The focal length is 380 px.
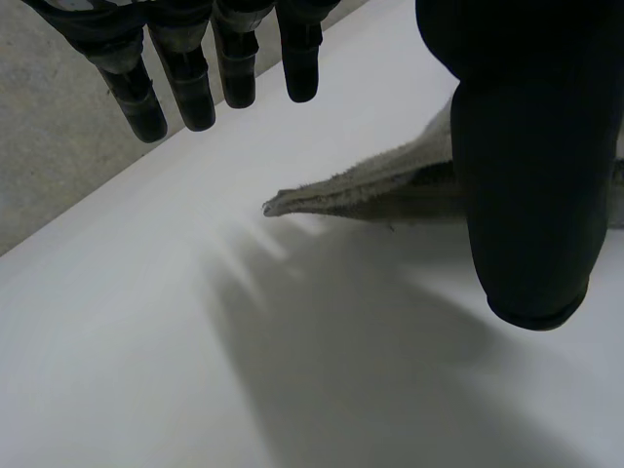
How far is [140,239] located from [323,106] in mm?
256

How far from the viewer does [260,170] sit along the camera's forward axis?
40.9 cm

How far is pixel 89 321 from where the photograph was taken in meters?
0.343

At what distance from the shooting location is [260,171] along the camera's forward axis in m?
0.408

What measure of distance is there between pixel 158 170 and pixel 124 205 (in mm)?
69

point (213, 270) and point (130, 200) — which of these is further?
point (130, 200)

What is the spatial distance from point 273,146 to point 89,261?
24.3 centimetres

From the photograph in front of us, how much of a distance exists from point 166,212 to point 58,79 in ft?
0.901

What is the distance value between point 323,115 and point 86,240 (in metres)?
0.325

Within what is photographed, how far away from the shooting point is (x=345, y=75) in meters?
0.490

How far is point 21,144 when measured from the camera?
20.63 inches

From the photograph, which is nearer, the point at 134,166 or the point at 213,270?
the point at 213,270

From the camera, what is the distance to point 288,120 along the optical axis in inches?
18.37

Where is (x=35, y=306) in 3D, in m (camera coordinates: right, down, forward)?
(-0.291, 0.073, 0.398)

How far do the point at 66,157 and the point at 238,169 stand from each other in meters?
0.303

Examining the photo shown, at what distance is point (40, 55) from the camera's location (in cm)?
50.0

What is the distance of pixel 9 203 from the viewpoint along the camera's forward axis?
1.770ft

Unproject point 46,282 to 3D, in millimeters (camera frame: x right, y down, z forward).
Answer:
(-302, 51, 430)

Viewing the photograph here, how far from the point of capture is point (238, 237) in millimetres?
340

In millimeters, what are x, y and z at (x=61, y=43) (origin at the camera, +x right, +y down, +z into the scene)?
(-335, -259, 507)

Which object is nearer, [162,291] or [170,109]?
[162,291]
